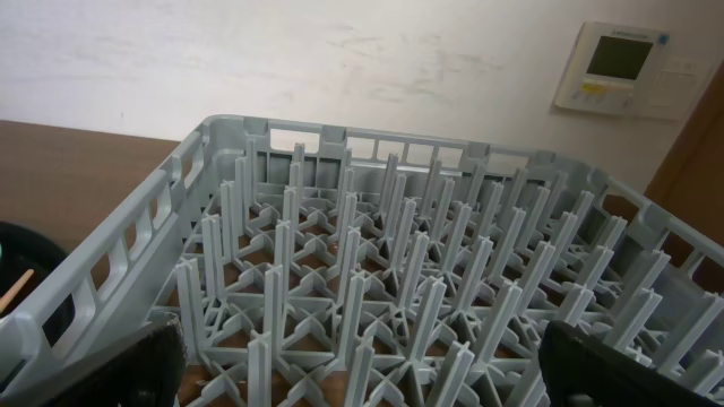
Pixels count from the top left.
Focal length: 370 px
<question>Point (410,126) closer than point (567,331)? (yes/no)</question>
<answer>no</answer>
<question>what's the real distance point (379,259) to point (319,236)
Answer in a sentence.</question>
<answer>It's about 68 millimetres.</answer>
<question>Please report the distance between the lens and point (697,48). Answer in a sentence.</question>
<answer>Its depth is about 557 millimetres.</answer>
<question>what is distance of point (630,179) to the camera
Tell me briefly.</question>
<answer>Depth: 664 millimetres.</answer>
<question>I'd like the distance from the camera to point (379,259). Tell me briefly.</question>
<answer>Depth: 381 millimetres.</answer>
